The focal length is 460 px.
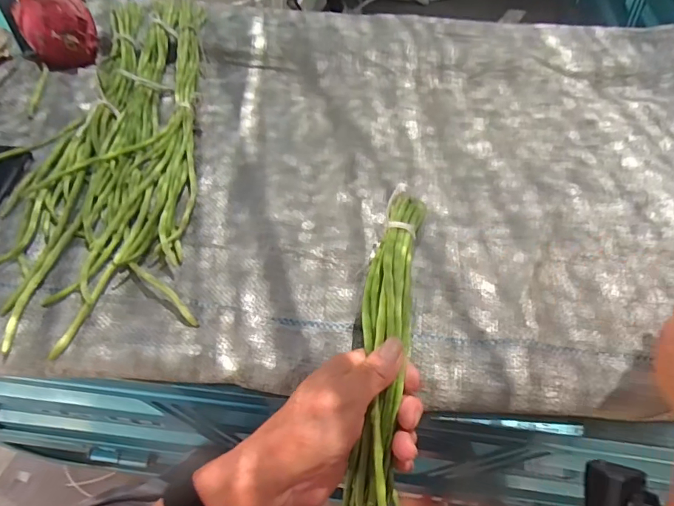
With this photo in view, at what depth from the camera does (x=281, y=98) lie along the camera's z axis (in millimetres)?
647

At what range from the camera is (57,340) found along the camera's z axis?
378 mm

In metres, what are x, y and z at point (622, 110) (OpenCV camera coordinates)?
(0.382, -0.189, 0.639)

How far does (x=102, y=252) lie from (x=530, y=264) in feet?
1.368

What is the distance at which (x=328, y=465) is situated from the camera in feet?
0.897

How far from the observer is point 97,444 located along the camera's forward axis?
617 mm

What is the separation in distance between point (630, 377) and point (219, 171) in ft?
1.505

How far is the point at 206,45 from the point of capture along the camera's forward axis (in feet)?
2.278

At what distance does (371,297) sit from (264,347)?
0.102 m

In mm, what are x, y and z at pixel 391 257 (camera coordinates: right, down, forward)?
(50, 5, 422)

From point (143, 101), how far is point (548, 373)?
55.8 centimetres

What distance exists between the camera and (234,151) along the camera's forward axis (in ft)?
1.852

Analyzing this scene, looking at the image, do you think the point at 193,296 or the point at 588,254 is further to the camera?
the point at 588,254

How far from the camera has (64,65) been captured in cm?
64.0

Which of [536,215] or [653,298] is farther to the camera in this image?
[536,215]

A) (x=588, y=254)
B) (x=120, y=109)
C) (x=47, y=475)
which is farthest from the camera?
(x=47, y=475)

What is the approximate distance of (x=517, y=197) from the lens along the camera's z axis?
0.528 m

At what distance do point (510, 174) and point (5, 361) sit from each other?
546 millimetres

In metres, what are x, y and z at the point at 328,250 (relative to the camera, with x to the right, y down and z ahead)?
(-0.009, -0.001, 0.465)

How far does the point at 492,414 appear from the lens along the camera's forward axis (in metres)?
0.381

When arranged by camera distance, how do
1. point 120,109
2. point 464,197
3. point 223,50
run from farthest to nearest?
point 223,50, point 120,109, point 464,197

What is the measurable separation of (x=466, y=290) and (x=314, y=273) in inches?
5.80

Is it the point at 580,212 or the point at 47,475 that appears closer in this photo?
the point at 580,212
